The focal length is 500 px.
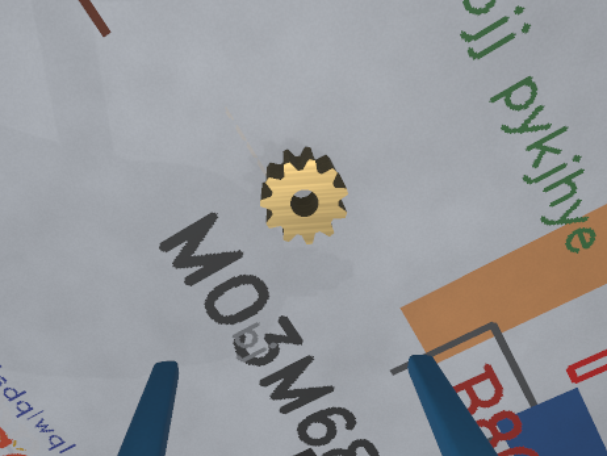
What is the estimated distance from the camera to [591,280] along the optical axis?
0.182 m

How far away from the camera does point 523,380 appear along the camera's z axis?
0.195 meters

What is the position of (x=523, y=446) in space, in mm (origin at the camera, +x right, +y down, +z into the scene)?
(89, 89, 205)

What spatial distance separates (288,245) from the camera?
172 millimetres

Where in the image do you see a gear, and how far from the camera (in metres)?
[306,206], 0.155 metres

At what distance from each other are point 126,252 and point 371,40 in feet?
0.345

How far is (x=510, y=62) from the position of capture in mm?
156

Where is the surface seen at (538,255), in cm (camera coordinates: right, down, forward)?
(8.0, 1.0, 17.8)

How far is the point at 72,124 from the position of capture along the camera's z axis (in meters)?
0.154

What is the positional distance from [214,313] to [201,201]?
0.139 ft

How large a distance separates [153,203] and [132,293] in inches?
1.40

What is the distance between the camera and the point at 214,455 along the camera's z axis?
200mm

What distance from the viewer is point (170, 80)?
0.152 m

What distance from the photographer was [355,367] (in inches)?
7.45
